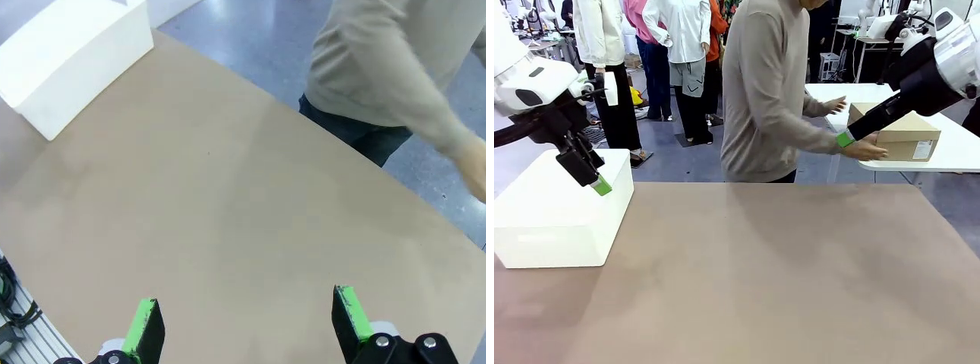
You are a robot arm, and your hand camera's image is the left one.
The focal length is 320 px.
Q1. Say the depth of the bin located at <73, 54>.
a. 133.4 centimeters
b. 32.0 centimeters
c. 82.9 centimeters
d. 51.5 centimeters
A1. d

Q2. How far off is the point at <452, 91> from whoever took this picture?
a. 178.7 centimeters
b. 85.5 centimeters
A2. a

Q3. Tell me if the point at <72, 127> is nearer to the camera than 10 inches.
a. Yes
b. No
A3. b

